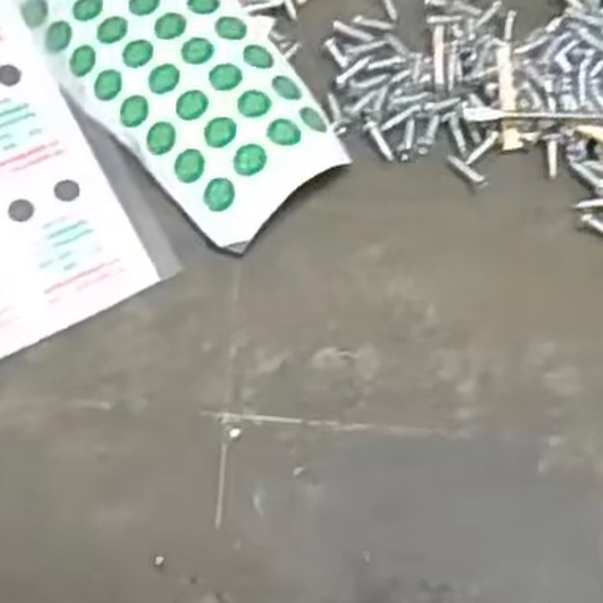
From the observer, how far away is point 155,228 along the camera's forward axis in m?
0.296

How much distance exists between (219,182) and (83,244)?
0.142ft

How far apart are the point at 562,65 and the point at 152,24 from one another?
0.126 metres

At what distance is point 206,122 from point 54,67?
0.054 m

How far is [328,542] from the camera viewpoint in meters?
0.270

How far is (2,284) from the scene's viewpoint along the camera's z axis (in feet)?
0.934

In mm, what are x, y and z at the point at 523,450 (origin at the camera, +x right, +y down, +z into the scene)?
(60, 41, 283)

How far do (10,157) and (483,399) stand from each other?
0.154 m

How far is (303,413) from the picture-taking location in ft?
0.925

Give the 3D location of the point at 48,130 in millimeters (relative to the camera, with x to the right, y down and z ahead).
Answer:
(-76, -51, 302)

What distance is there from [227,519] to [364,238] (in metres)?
0.091

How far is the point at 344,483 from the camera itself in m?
0.276

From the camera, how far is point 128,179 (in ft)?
0.983

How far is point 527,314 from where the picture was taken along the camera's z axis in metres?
0.297

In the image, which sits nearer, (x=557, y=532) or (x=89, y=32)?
(x=557, y=532)

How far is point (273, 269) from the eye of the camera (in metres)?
0.295

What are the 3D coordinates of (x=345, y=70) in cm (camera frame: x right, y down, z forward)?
(1.3, -7.1, 31.7)

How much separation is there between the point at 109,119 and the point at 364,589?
0.154 meters

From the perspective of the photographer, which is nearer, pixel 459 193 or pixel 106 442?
pixel 106 442

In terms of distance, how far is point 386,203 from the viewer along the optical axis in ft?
0.999
